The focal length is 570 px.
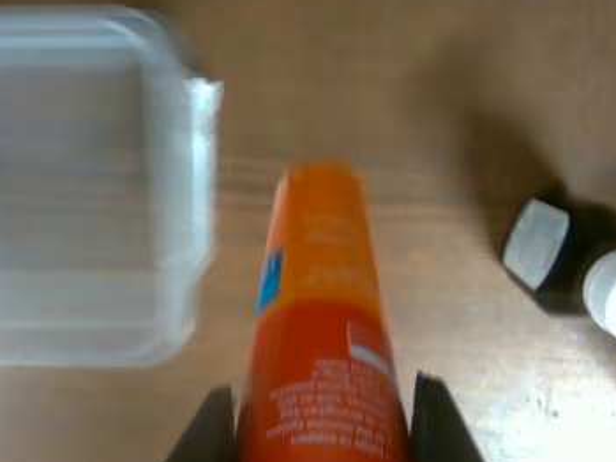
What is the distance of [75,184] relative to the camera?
29.7 cm

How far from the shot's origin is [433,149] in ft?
0.934

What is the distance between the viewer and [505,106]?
0.279 metres

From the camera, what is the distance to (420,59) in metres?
0.276

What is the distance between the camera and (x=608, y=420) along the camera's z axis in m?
0.311

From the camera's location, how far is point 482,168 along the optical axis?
0.285 meters

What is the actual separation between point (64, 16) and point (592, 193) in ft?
0.910

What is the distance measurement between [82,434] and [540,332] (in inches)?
10.25

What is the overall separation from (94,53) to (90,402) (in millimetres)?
192

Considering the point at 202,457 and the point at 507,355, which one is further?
the point at 507,355

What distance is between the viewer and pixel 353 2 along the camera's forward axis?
27.1 centimetres

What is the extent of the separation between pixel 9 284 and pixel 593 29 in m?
0.327

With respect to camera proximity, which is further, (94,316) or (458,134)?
(94,316)

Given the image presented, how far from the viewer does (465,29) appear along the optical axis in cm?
27.2

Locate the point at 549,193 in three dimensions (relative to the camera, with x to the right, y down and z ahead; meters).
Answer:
(0.120, -0.019, 0.287)

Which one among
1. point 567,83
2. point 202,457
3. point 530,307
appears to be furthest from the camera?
point 530,307

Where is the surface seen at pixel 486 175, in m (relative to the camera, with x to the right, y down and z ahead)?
(0.088, -0.028, 0.286)

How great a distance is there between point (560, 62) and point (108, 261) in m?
0.249

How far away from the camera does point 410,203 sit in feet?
0.955

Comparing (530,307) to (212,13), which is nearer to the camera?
(212,13)

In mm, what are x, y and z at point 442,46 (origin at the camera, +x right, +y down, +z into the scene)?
(64, -89, 274)

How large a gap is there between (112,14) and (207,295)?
151 mm

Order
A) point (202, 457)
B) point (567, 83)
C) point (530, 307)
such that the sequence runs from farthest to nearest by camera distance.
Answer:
point (530, 307) → point (567, 83) → point (202, 457)
